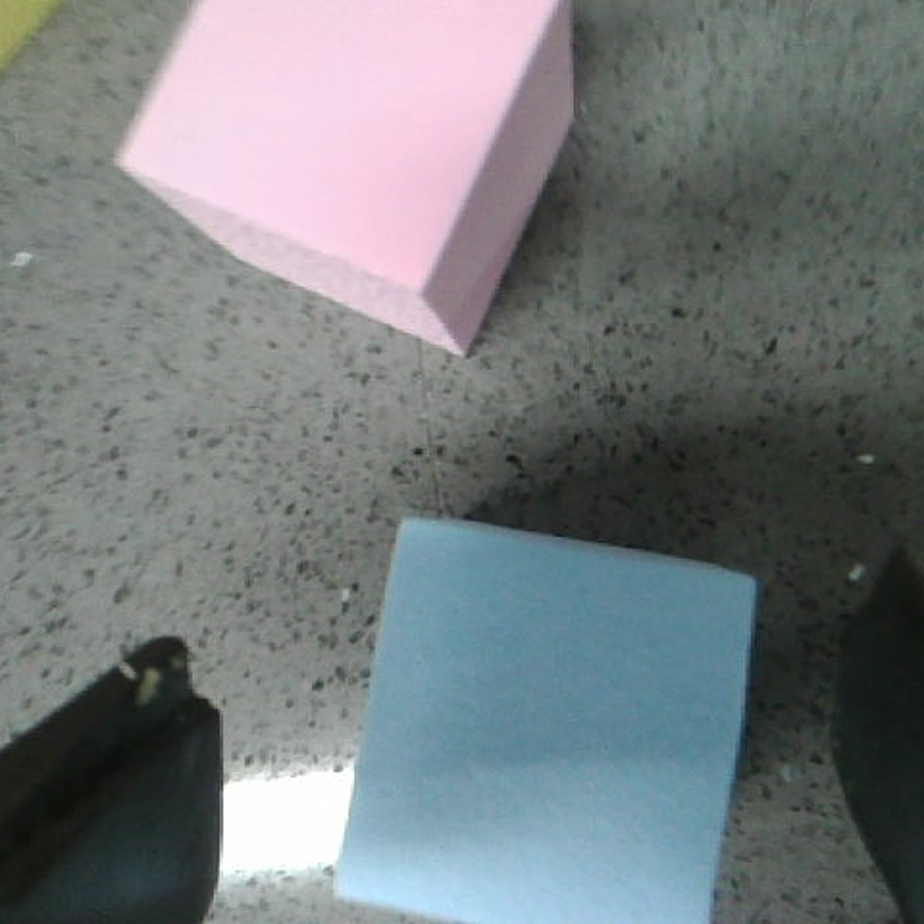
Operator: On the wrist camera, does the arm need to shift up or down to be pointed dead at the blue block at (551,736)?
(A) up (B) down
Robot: B
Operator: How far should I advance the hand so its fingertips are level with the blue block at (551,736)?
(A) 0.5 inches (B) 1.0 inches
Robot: B
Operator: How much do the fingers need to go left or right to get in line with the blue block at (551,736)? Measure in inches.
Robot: 0.2 inches right.
